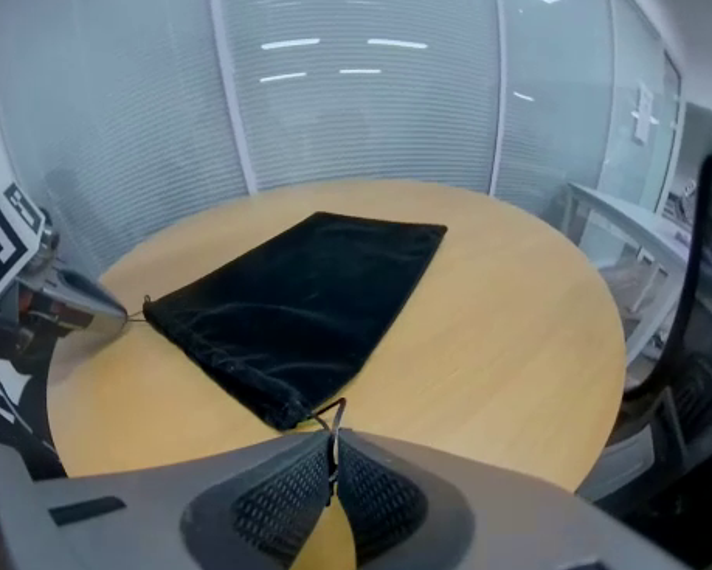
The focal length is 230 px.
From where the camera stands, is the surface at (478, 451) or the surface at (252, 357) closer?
the surface at (478, 451)
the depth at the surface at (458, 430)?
~117mm
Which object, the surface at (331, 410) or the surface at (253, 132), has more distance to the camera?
the surface at (253, 132)
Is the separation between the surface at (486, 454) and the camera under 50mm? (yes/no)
no
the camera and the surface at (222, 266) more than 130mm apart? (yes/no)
yes
